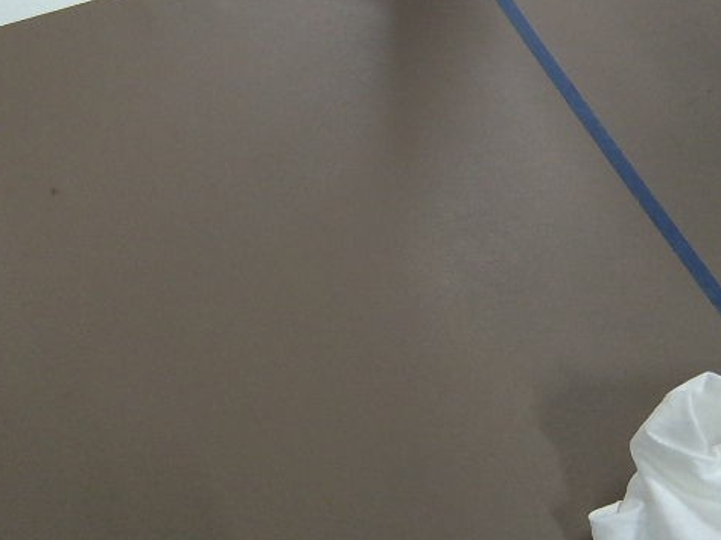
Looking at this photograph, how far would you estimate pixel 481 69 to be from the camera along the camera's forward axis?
15.97 inches

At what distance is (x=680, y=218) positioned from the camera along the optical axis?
0.36m

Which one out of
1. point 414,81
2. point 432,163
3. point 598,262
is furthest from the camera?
point 414,81

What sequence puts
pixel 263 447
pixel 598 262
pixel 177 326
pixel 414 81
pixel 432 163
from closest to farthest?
pixel 263 447
pixel 177 326
pixel 598 262
pixel 432 163
pixel 414 81

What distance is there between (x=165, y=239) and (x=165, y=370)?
0.221ft

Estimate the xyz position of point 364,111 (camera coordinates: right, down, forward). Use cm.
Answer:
(0.2, -8.6, 38.9)

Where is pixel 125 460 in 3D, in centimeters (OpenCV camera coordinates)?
(-9.9, 8.0, 30.2)

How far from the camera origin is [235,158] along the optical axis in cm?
37.3

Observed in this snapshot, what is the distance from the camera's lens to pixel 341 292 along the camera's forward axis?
34.0 cm

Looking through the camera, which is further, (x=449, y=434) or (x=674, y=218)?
(x=674, y=218)

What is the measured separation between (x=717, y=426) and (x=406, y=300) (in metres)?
0.15

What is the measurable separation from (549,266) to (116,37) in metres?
0.27

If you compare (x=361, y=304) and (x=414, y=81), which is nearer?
(x=361, y=304)

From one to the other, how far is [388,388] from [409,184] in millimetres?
111

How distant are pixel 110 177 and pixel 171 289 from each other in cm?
7.2

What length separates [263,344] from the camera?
0.33m

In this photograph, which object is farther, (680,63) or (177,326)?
(680,63)

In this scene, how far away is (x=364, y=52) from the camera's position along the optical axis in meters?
0.41

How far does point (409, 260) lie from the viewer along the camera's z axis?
34.9 cm

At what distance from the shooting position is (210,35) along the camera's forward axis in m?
0.41

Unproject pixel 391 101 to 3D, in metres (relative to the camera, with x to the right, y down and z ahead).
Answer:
(0.017, -0.093, 0.393)

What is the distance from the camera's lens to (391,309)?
13.27 inches

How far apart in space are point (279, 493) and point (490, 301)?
5.20 inches
